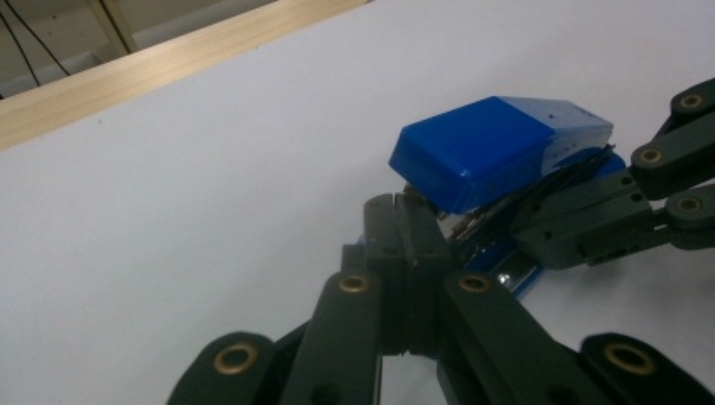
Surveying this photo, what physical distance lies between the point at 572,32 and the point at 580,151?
0.614 feet

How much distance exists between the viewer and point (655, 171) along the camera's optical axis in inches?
4.37

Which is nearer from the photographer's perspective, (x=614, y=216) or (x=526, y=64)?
(x=614, y=216)

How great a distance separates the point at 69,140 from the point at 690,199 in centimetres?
27.2

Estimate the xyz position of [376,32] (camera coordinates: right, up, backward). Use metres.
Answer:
(0.014, 0.125, -0.268)

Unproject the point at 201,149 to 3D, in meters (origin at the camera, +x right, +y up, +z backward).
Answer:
(-0.083, 0.028, -0.194)

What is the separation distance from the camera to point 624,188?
4.40 inches

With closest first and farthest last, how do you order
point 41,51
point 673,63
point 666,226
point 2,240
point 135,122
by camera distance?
point 666,226
point 2,240
point 135,122
point 673,63
point 41,51

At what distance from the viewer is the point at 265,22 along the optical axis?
1.080 ft

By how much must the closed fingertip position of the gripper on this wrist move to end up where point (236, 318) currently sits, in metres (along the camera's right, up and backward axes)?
(-0.055, -0.036, -0.023)

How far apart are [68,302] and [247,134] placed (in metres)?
0.110

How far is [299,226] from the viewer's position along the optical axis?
0.534 feet

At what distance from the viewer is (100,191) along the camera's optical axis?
177 mm

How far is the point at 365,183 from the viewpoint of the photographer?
7.01 inches

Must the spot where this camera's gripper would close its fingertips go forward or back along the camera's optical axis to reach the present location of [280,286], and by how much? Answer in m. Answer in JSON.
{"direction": "forward", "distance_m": 0.032}

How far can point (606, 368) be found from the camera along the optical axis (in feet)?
0.171

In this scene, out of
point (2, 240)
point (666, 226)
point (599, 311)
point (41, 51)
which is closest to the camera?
point (666, 226)

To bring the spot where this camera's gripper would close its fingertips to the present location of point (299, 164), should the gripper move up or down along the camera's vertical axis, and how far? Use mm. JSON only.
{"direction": "up", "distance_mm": 27}

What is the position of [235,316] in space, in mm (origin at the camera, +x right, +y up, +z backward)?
(-46, -43, -138)

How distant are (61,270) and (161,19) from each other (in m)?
1.311

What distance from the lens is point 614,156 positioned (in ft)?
0.560

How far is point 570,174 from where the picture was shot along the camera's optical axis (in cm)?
14.5

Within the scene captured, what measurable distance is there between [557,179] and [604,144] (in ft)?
0.123

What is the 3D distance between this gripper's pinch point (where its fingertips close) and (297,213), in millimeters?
65

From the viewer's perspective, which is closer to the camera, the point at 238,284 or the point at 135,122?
the point at 238,284

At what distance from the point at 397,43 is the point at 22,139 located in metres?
0.254

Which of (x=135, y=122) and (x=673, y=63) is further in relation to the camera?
(x=673, y=63)
